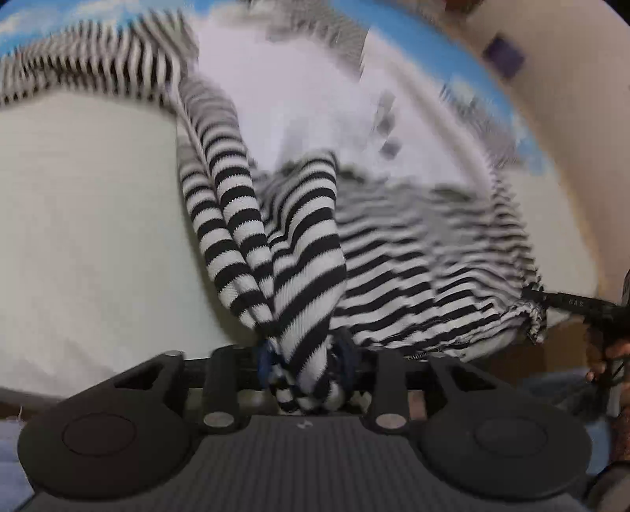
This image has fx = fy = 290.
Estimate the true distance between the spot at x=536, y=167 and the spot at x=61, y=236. 0.994 m
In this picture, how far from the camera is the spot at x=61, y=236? 0.157 m
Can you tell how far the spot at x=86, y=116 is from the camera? 0.206 m
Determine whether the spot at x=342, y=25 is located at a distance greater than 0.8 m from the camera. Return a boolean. false
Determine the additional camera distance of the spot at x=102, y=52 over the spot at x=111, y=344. 0.050 m
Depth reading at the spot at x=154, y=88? 0.231 m
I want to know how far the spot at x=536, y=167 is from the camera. 0.623 m
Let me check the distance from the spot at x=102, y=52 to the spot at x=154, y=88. 0.099 m
